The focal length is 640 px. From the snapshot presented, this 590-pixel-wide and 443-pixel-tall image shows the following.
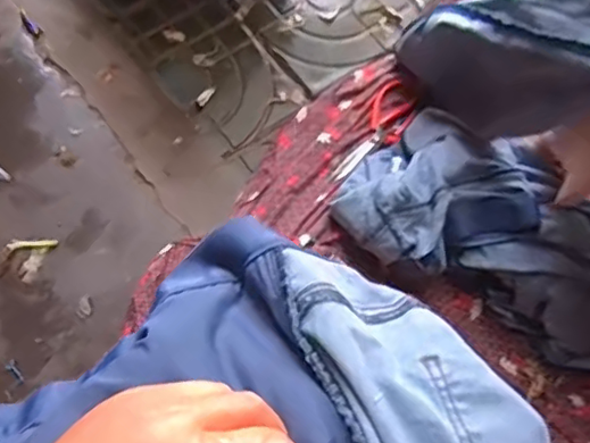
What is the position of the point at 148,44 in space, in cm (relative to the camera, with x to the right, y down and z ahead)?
(-24.7, -28.6, 108.5)

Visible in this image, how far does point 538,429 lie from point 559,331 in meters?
0.687

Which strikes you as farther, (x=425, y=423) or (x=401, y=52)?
(x=401, y=52)

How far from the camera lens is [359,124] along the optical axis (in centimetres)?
110.8

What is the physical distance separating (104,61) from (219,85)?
190 millimetres

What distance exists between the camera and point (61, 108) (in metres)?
0.968

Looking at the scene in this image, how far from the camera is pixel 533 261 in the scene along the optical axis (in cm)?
95.8

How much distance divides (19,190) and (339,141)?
19.98 inches

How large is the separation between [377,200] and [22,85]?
56.1cm

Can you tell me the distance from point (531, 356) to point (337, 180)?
0.389 m

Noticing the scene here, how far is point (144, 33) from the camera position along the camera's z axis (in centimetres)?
109.9

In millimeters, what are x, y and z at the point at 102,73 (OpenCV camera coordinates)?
(-305, -231, 1017)

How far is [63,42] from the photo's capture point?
103.5 cm

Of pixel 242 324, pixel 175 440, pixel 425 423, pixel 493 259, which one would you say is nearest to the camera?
pixel 175 440

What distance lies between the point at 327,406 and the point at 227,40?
90.4 centimetres

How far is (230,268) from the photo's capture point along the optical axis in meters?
0.421

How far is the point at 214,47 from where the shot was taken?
1119 mm

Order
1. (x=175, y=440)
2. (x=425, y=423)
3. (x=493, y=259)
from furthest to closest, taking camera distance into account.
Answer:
(x=493, y=259), (x=425, y=423), (x=175, y=440)

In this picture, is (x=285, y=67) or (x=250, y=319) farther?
(x=285, y=67)

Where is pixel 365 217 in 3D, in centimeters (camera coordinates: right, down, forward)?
(9.4, -0.1, 96.8)

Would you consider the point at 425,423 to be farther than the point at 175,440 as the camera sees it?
Yes

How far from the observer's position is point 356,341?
34.6 centimetres

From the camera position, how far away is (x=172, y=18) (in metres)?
1.128
